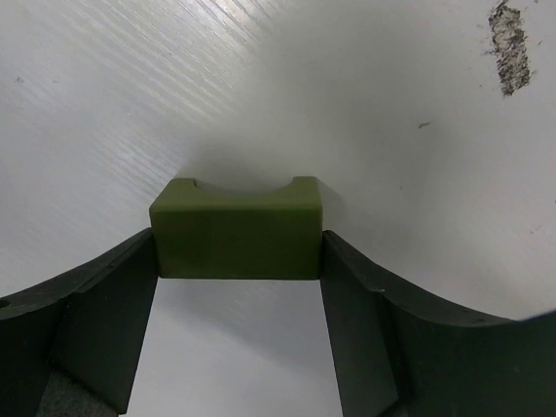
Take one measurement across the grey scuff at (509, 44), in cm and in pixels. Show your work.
Physical size ≈ 1.0 cm
Endpoints: (494, 47), (525, 43)
Size in pixels = √((525 − 494)² + (47 − 43)²) = 31 px
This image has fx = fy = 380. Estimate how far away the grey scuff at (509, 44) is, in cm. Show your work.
Distance from the camera = focal length × physical size / size in pixels = 380 × 1.0 / 31 = 12.3 cm
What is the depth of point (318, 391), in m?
0.20
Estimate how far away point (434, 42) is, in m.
0.13
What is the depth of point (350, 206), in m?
0.16
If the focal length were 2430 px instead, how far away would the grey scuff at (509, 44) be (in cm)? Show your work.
Distance from the camera = focal length × physical size / size in pixels = 2430 × 1.0 / 31 = 78.4 cm
